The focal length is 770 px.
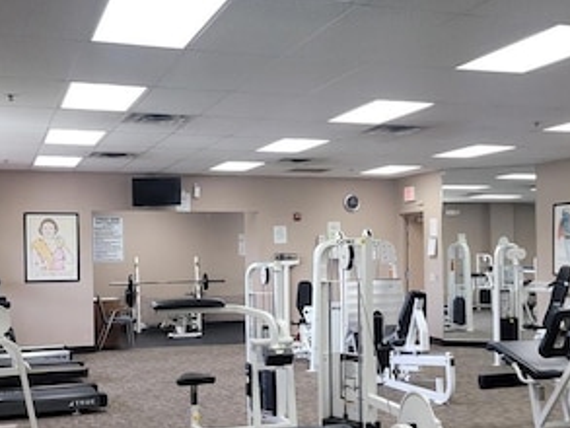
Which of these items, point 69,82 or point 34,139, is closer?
point 69,82

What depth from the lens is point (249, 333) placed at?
218 inches

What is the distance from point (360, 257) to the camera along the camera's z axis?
437cm

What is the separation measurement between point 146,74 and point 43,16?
1.25 meters

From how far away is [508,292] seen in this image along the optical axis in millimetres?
9213

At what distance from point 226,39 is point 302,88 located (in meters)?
1.30

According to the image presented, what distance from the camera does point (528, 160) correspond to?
31.6 ft

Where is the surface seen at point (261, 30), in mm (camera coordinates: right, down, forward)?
(-119, -940, 4014)

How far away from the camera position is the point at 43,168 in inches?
403

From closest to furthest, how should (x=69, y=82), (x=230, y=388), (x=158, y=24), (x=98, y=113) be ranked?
(x=158, y=24), (x=69, y=82), (x=98, y=113), (x=230, y=388)

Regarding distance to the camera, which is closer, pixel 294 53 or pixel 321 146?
pixel 294 53

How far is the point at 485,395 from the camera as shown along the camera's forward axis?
22.7ft

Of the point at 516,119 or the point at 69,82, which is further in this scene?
the point at 516,119

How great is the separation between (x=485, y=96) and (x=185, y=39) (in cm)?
251

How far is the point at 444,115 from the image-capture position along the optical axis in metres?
6.52

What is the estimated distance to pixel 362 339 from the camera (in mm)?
4204

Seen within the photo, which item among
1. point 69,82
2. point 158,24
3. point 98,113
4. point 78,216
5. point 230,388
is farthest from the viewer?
point 78,216

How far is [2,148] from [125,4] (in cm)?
520

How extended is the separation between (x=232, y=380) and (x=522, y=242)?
1303cm

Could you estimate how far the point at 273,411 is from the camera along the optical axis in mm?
5669

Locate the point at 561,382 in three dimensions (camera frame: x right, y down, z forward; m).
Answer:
(1.90, 1.16, 5.25)

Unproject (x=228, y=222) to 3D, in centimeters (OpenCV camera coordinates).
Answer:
(-103, 17, 1422)

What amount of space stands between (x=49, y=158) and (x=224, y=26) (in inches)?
228
